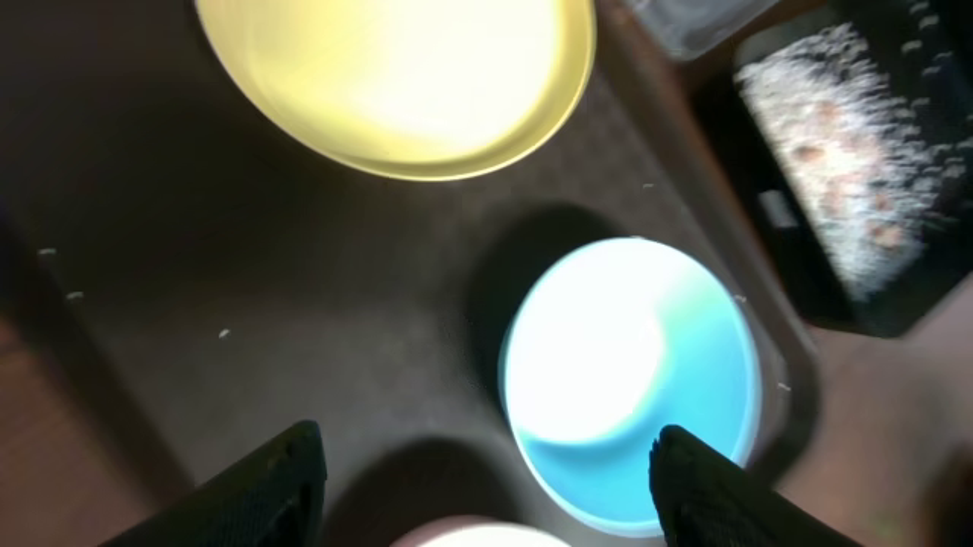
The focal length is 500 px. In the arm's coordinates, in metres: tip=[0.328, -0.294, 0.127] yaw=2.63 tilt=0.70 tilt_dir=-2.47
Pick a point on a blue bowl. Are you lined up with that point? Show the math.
Blue bowl: at (631, 379)
Where the gripper would land, going straight down: (395, 401)
Gap right in the picture ≈ 0.120 m
Gap up in the picture ≈ 0.010 m
Picture right, in the arm's axes = (cos(yaw), sin(yaw)) = (cos(2.63), sin(2.63)) = (-0.872, 0.490)
Picture up, in the arm's axes = (-sin(yaw), cos(yaw)) = (-0.490, -0.872)
Move = gap right × picture right + gap up × picture up = 0.120 × (-0.872, 0.490) + 0.010 × (-0.490, -0.872) = (-0.110, 0.050) m
Target = tip + move = (0.328, -0.294) + (-0.110, 0.050) = (0.218, -0.244) m
Length of the move = √((-0.110)² + 0.050²) = 0.121 m
Lined up (within 0.02 m)? 0.121 ≥ 0.02, so no
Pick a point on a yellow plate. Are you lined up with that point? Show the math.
Yellow plate: at (397, 76)
Where the gripper would land, going straight down: (395, 401)
Gap right in the picture ≈ -0.007 m
Gap up in the picture ≈ 0.153 m
Picture right, in the arm's axes = (cos(yaw), sin(yaw)) = (cos(2.63), sin(2.63)) = (-0.872, 0.490)
Picture up, in the arm's axes = (-sin(yaw), cos(yaw)) = (-0.490, -0.872)
Move = gap right × picture right + gap up × picture up = -0.007 × (-0.872, 0.490) + 0.153 × (-0.490, -0.872) = (-0.069, -0.137) m
Target = tip + move = (0.328, -0.294) + (-0.069, -0.137) = (0.259, -0.431) m
Length of the move = √((-0.069)² + (-0.137)²) = 0.153 m
Lined up (within 0.02 m)? 0.153 ≥ 0.02, so no
